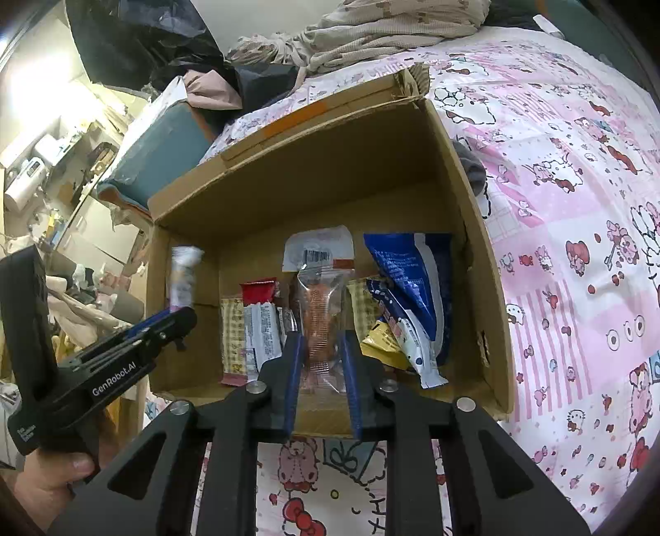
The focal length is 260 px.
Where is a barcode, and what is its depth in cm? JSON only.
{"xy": [310, 255], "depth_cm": 23.8}
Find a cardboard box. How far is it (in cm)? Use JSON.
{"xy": [367, 158], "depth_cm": 17.8}
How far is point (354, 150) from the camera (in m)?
0.17
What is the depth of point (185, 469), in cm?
4.6
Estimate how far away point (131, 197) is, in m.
0.44
